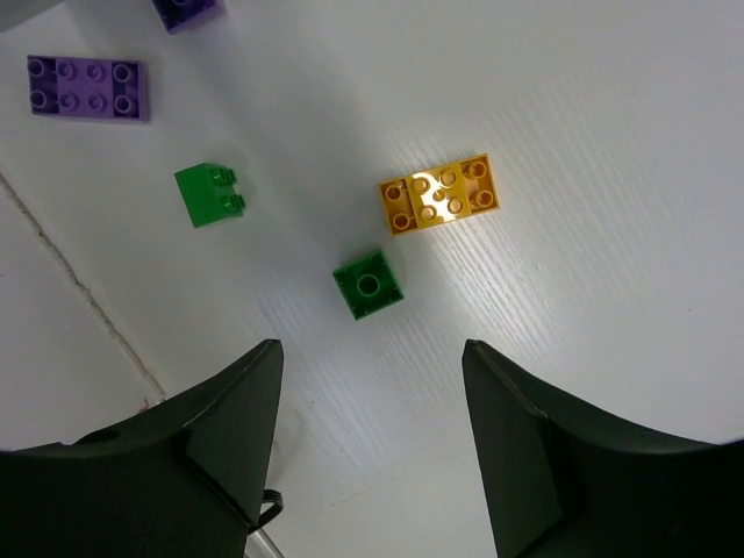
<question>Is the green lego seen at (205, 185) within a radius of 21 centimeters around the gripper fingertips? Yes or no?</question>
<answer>yes</answer>
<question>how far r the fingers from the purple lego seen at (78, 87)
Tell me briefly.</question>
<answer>approx 23.3 centimeters</answer>
